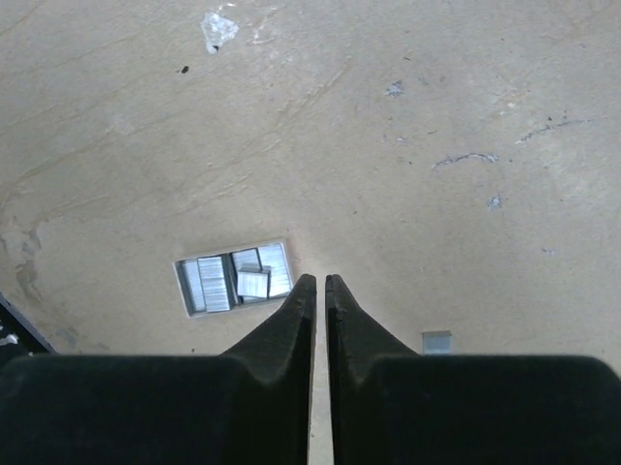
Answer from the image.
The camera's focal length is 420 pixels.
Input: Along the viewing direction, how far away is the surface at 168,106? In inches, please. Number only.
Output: 8.0
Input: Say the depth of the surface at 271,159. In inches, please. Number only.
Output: 8.0
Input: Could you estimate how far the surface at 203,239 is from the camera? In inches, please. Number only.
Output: 8.4
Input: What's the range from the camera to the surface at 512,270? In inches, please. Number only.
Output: 8.0
